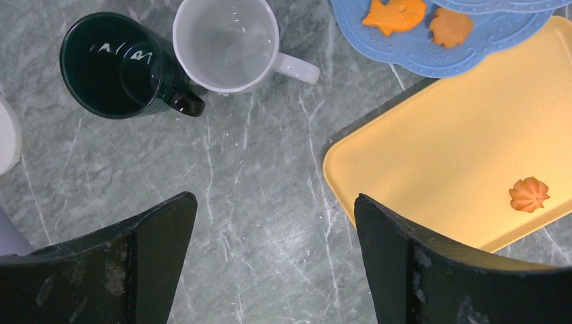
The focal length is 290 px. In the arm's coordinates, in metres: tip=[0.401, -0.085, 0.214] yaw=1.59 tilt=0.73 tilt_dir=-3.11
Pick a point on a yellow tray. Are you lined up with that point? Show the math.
Yellow tray: at (475, 135)
Where the gripper would land if it went straight down: (282, 152)
Gap right in the image: about 0.226 m
Gap up in the image: about 0.024 m
Image right, in the arm's axes = (cos(yaw), sin(yaw)) = (cos(1.59), sin(1.59)) = (-0.019, 1.000)
Image up, in the arm's axes = (-sin(yaw), cos(yaw)) = (-1.000, -0.019)
Move = gap right * image right + gap up * image up = 0.226 * (-0.019, 1.000) + 0.024 * (-1.000, -0.019) = (-0.028, 0.226) m
New position = tip + move = (0.401, -0.085) + (-0.028, 0.226) = (0.373, 0.141) m
Length of the move = sqrt((-0.028)^2 + 0.226^2) = 0.228 m
Lined up (within 0.02 m)? 0.228 >= 0.02, so no
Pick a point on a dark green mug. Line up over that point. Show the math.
Dark green mug: at (122, 70)
Where the gripper would land if it went straight down: (282, 152)
Gap right in the image: about -0.177 m
Gap up in the image: about 0.091 m
Image right, in the arm's axes = (cos(yaw), sin(yaw)) = (cos(1.59), sin(1.59)) = (-0.019, 1.000)
Image up, in the arm's axes = (-sin(yaw), cos(yaw)) = (-1.000, -0.019)
Move = gap right * image right + gap up * image up = -0.177 * (-0.019, 1.000) + 0.091 * (-1.000, -0.019) = (-0.088, -0.179) m
New position = tip + move = (0.401, -0.085) + (-0.088, -0.179) = (0.313, -0.264) m
Length of the move = sqrt((-0.088)^2 + (-0.179)^2) = 0.199 m
Lined up before the move (within 0.02 m)? 0.199 >= 0.02, so no
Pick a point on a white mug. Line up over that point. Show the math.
White mug: at (225, 30)
Where the gripper would land if it went straight down: (282, 152)
Gap right in the image: about -0.060 m
Gap up in the image: about 0.132 m
Image right, in the arm's axes = (cos(yaw), sin(yaw)) = (cos(1.59), sin(1.59)) = (-0.019, 1.000)
Image up, in the arm's axes = (-sin(yaw), cos(yaw)) = (-1.000, -0.019)
Move = gap right * image right + gap up * image up = -0.060 * (-0.019, 1.000) + 0.132 * (-1.000, -0.019) = (-0.131, -0.063) m
New position = tip + move = (0.401, -0.085) + (-0.131, -0.063) = (0.270, -0.148) m
Length of the move = sqrt((-0.131)^2 + (-0.063)^2) = 0.145 m
Lined up before the move (within 0.02 m)? 0.145 >= 0.02, so no
